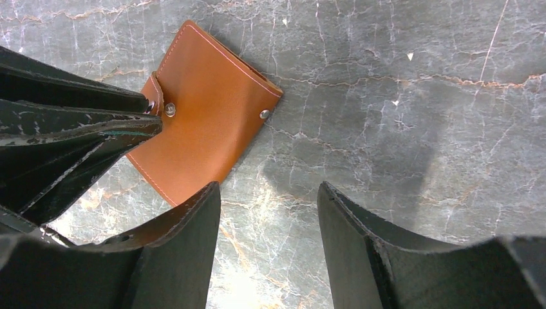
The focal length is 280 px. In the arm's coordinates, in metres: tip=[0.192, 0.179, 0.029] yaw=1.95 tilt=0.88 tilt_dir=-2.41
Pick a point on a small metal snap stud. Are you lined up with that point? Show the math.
Small metal snap stud: at (169, 107)
Going straight down, the gripper lands at: (284, 179)
Error right in the image ≈ -0.073 m
Error up in the image ≈ 0.044 m
Image right, in the arm's axes = (cos(yaw), sin(yaw)) = (cos(1.95), sin(1.95)) = (-0.370, 0.929)
Image up, in the arm's axes = (-sin(yaw), cos(yaw)) = (-0.929, -0.370)
Move = error right × image right + error up × image up = -0.073 × (-0.370, 0.929) + 0.044 × (-0.929, -0.370) = (-0.014, -0.084) m
Goal = tip + move = (0.192, 0.179) + (-0.014, -0.084) = (0.178, 0.095) m
Distance to move = √((-0.014)² + (-0.084)²) = 0.085 m
Lined up (within 0.02 m)? 0.085 ≥ 0.02, so no
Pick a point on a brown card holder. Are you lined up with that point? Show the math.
Brown card holder: at (221, 94)
Going straight down, the gripper lands at: (284, 179)
Error right in the image ≈ -0.036 m
Error up in the image ≈ 0.051 m
Image right, in the arm's axes = (cos(yaw), sin(yaw)) = (cos(1.95), sin(1.95)) = (-0.370, 0.929)
Image up, in the arm's axes = (-sin(yaw), cos(yaw)) = (-0.929, -0.370)
Move = error right × image right + error up × image up = -0.036 × (-0.370, 0.929) + 0.051 × (-0.929, -0.370) = (-0.034, -0.052) m
Goal = tip + move = (0.192, 0.179) + (-0.034, -0.052) = (0.158, 0.127) m
Distance to move = √((-0.034)² + (-0.052)²) = 0.062 m
Lined up (within 0.02 m)? 0.062 ≥ 0.02, so no
